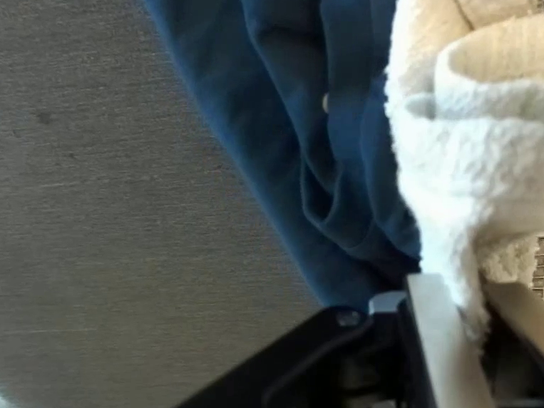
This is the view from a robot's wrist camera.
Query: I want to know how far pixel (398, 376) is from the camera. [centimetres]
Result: around 11.8 centimetres
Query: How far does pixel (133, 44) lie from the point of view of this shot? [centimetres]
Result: around 147.1 centimetres
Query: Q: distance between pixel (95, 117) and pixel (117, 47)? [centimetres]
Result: around 22.9 centimetres
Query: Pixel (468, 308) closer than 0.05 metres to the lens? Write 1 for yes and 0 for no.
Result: 0
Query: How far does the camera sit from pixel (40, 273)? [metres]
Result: around 1.964 metres
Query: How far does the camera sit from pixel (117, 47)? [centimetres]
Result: around 148.6 centimetres
